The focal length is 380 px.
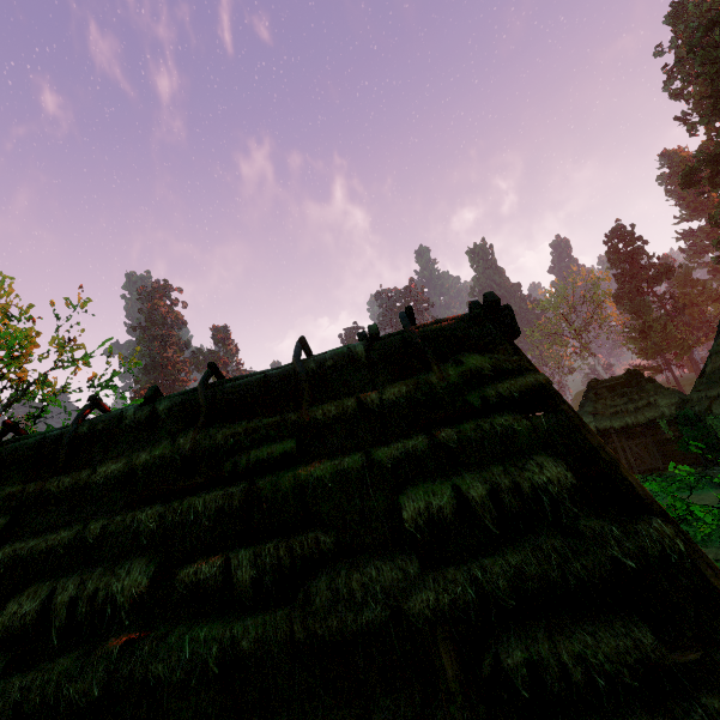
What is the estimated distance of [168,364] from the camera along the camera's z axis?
64514 millimetres

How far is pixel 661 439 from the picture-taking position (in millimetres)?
24349

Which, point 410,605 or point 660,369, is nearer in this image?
point 410,605

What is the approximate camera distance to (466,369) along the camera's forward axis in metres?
5.28

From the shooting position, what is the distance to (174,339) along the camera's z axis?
66661 mm

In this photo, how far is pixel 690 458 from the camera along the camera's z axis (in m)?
23.5

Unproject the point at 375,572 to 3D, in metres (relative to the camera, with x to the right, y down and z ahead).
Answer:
(0.14, 1.87, 3.37)

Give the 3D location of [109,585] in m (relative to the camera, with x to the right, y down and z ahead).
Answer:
(-2.55, 2.30, 3.90)

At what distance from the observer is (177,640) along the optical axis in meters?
3.29

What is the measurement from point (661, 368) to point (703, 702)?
61.9 m

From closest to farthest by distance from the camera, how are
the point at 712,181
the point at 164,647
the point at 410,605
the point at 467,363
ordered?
the point at 410,605
the point at 164,647
the point at 467,363
the point at 712,181

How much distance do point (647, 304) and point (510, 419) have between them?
58.0 meters

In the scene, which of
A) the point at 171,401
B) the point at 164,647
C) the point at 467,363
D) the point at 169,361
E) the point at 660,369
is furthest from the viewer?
the point at 169,361

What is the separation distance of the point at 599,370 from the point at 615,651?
72448mm

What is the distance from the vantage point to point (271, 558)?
12.3 feet

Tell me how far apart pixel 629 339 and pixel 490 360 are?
195ft

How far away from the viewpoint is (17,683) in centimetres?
335

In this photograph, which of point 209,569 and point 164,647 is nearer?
point 164,647

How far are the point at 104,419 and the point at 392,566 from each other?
5601 mm

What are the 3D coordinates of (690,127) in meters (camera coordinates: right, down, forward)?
(44.20, -31.01, 51.24)

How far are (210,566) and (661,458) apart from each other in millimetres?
29435

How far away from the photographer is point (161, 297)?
76.3 metres

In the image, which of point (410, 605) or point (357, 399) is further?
point (357, 399)
